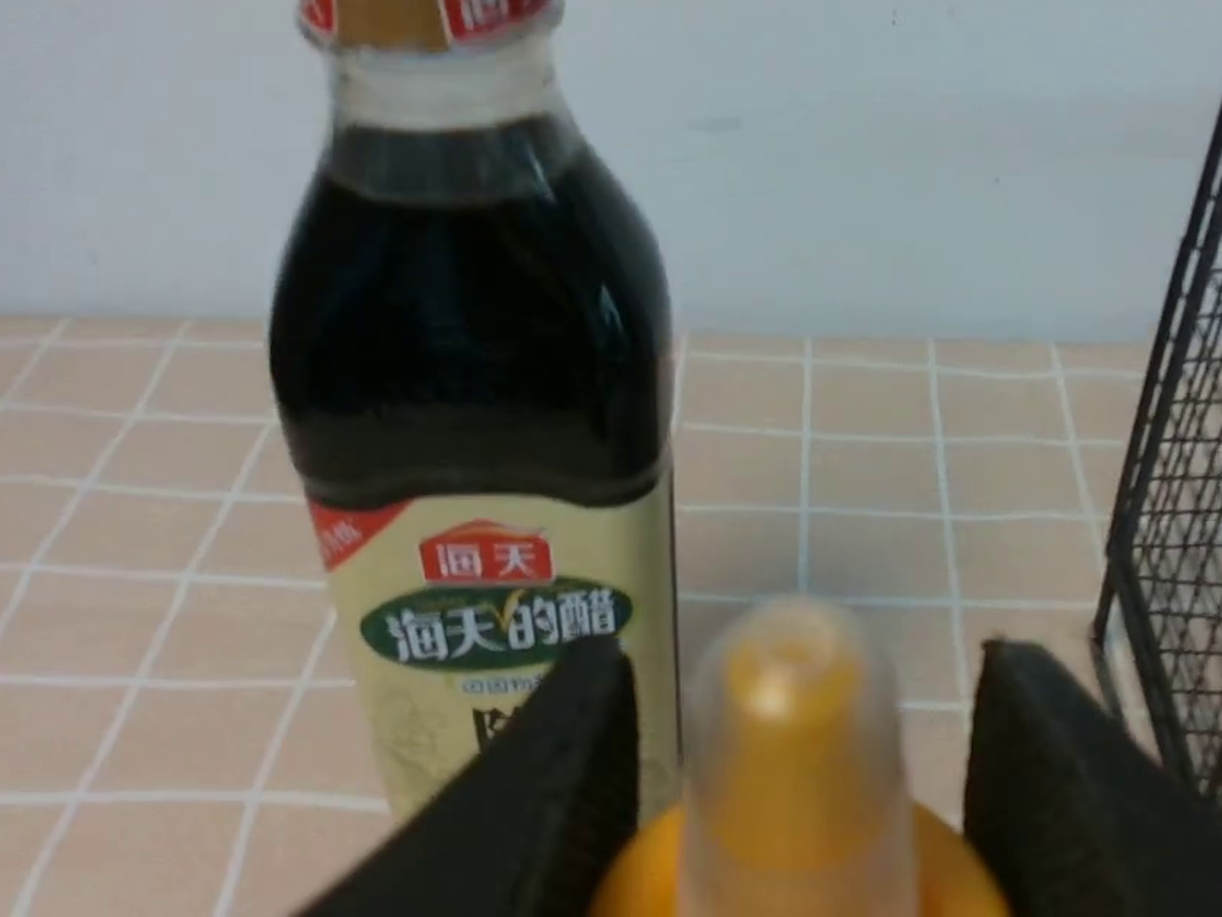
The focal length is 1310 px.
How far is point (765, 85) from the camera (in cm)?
45.7
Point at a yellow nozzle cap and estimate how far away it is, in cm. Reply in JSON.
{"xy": [797, 798], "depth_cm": 8.5}
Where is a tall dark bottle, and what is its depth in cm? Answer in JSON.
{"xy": [467, 307], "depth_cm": 19.0}
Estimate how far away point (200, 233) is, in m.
0.495
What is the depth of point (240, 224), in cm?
49.2
